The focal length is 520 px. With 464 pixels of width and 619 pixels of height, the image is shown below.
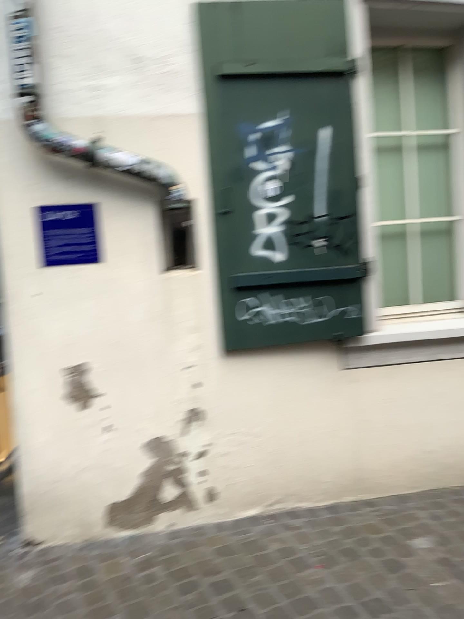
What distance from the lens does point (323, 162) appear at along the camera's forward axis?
8.33ft

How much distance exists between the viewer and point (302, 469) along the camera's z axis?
8.82 ft

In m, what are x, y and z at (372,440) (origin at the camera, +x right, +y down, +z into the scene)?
(0.75, 0.73, 2.75)

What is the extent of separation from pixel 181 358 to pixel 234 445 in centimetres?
52

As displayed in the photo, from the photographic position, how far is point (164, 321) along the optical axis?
2.51 meters

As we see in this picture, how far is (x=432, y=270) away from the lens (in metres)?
3.13

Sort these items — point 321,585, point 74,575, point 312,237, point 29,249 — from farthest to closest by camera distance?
1. point 312,237
2. point 29,249
3. point 74,575
4. point 321,585

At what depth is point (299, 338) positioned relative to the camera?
258cm

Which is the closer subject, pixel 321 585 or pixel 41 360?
pixel 321 585

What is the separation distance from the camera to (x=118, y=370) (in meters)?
2.49

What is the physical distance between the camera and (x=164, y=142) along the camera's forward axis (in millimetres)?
2467

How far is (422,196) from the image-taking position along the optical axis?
3082 millimetres

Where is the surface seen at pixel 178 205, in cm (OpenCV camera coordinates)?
(-25, -46, 246)

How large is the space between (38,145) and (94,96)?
34cm

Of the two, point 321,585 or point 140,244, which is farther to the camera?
point 140,244

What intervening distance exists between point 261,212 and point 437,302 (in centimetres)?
136

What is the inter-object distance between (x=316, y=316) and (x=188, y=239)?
2.43 feet

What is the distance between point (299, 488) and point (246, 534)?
1.31 feet

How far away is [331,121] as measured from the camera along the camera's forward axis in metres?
2.54

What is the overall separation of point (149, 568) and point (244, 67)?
230 centimetres

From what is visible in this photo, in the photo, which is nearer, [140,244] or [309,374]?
[140,244]

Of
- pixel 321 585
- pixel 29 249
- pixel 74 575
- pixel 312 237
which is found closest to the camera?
pixel 321 585

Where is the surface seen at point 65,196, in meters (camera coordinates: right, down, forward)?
(-0.77, -0.50, 2.39)
